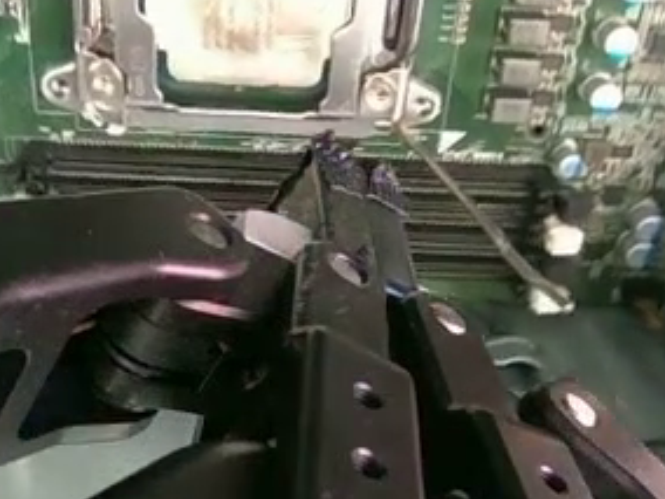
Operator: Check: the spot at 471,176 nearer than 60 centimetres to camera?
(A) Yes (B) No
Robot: (A) Yes
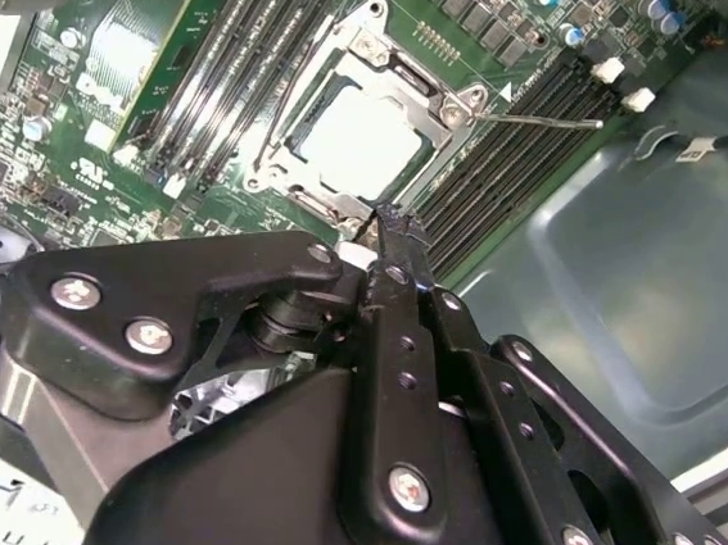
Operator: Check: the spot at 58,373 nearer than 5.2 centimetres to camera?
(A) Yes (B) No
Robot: (B) No
